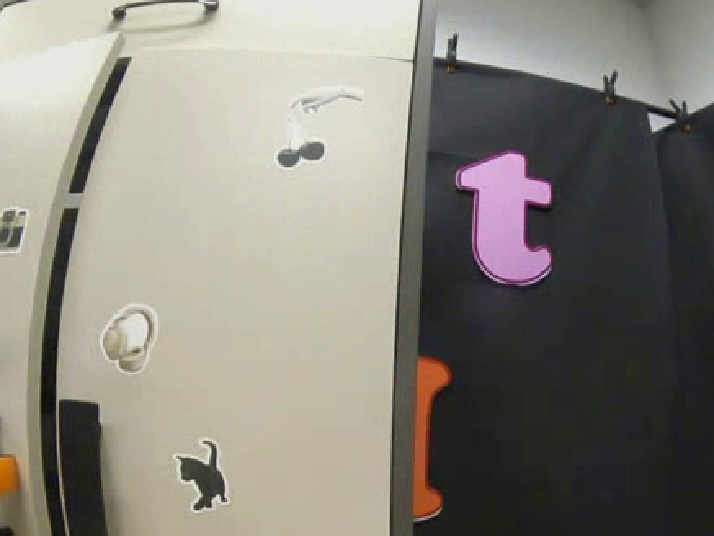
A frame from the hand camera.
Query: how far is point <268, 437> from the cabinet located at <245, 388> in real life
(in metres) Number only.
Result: 0.042
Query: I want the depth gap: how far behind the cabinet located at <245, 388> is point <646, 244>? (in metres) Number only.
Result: 0.577
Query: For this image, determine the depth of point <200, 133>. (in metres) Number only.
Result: 0.404
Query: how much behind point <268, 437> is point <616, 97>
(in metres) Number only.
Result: 0.725
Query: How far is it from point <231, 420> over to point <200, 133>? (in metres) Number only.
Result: 0.256
